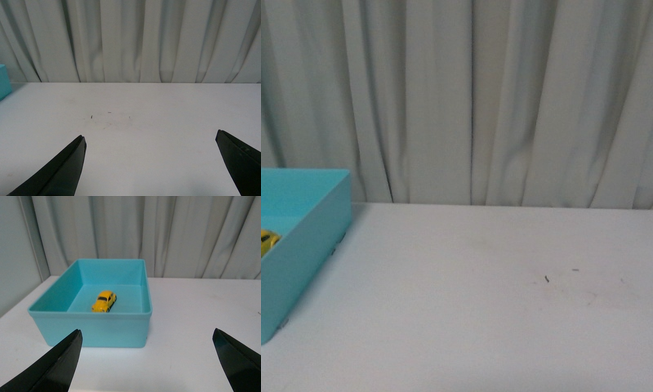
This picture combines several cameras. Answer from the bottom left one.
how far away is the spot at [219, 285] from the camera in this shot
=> 0.685 m
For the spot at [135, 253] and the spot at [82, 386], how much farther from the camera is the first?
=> 0.307 m
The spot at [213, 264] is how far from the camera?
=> 0.639 m
